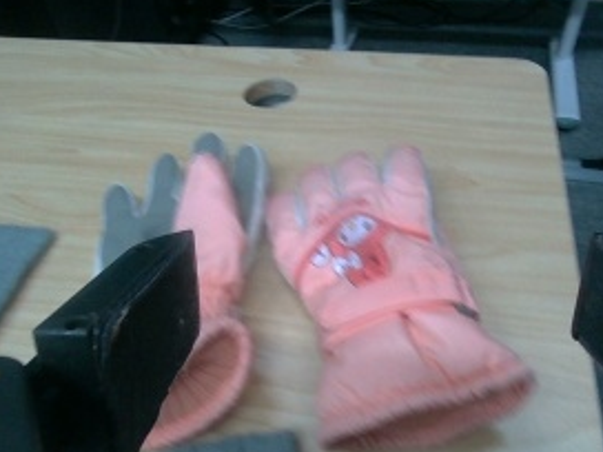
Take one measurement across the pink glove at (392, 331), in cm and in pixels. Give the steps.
Real size ≈ 17.5 cm
Opposite edges: (321, 168), (441, 442)
Size in pixels = √((441 - 321)² + (442 - 168)²) = 299 px
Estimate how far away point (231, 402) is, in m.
0.23
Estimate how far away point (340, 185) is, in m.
0.30
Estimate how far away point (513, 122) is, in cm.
39.8
